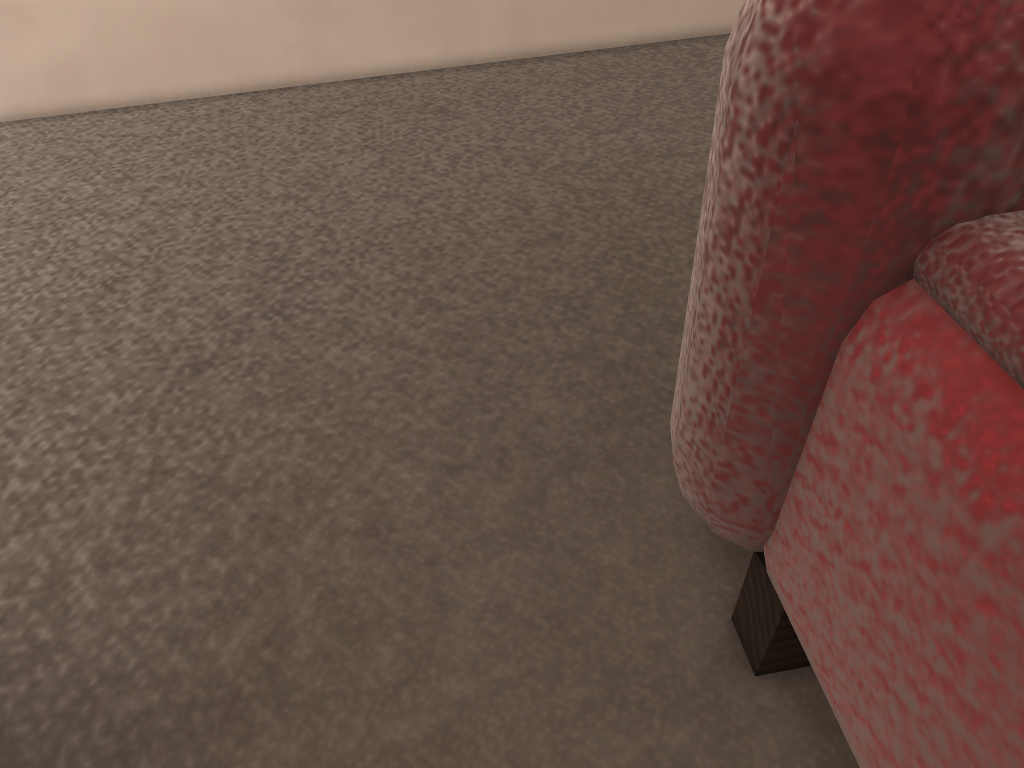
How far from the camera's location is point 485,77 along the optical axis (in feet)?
5.86

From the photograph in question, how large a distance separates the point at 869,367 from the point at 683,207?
97.0 centimetres

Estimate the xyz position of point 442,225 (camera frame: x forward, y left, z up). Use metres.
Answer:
(1.279, 0.129, 0.295)

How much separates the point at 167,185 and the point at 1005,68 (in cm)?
153.4

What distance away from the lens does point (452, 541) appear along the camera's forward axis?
0.79 meters

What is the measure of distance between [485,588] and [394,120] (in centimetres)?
125.1

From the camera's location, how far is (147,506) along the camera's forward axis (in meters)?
0.85

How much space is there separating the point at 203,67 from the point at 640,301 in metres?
1.38

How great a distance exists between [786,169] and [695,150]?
117.6cm

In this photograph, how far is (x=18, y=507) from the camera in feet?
2.83

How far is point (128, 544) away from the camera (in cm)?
81.2

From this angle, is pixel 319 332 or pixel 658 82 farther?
pixel 658 82

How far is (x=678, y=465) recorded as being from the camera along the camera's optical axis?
0.56 metres

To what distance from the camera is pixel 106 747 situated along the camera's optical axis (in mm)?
649

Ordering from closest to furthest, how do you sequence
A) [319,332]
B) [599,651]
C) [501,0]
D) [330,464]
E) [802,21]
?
[802,21], [599,651], [330,464], [319,332], [501,0]

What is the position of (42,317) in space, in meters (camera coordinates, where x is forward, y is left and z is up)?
(1.149, 0.786, 0.111)

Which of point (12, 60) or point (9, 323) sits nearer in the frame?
point (9, 323)

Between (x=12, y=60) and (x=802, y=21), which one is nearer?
(x=802, y=21)

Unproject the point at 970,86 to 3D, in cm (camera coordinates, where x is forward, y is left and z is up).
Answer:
(28.9, -19.3, 12.5)

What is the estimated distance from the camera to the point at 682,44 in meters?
1.87

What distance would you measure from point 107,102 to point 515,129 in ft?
3.59

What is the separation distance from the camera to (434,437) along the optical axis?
90.3 cm

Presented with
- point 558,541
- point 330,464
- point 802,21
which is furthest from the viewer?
point 330,464
